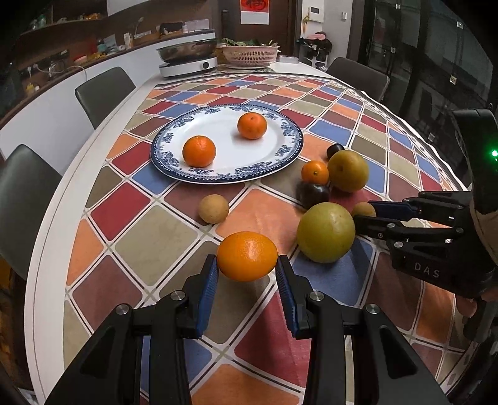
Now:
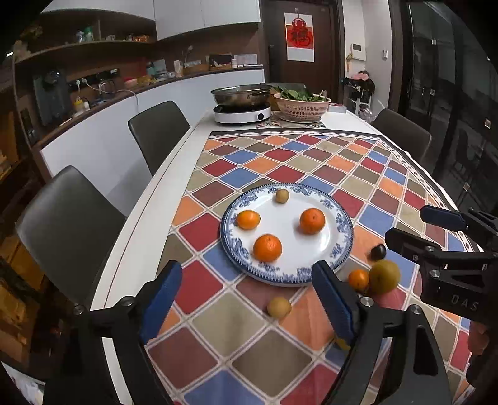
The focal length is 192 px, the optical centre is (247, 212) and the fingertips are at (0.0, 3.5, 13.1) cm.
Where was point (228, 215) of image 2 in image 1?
[161, 135]
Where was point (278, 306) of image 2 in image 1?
[210, 202]
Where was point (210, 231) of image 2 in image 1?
[143, 154]
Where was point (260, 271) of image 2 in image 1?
[189, 174]
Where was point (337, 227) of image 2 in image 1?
[283, 132]
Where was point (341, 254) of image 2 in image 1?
[290, 152]
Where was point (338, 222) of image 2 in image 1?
[283, 129]
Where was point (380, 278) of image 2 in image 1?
[342, 168]
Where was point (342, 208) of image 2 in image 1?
[288, 117]
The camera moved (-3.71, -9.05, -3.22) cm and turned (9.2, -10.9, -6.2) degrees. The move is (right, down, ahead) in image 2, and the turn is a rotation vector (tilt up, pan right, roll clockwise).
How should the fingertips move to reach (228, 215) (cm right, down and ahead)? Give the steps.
Match in image 1: (161, 135)
Lens distortion: too large to triangulate
Estimated depth: about 32.5 cm
Right of the camera = (x - centre x) * depth / focal length = (228 - 247) * 32.5 / 192 = -3.2 cm
Down from the camera = (y - centre y) * depth / focal length = (215 - 212) * 32.5 / 192 = 0.5 cm
From the fingertips = (right, down, depth) - fingertips = (-3.2, 0.5, 32.5) - (0.0, 3.5, 13.1) = (-3.2, -3.0, 19.4) cm
Is that point where the fingertips would close? no
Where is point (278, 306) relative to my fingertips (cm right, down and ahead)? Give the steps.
Match in image 1: (210, 202)
Lens distortion: too large to triangulate
Estimated depth: about 19.8 cm
Right of the camera: about 3.6 cm
Down from the camera: about 10.7 cm
From the fingertips = (right, down, depth) - fingertips = (3.6, 10.7, 19.8) - (0.0, 3.5, 13.1) = (3.6, 7.2, 6.7) cm
Is that point where the fingertips would close? no
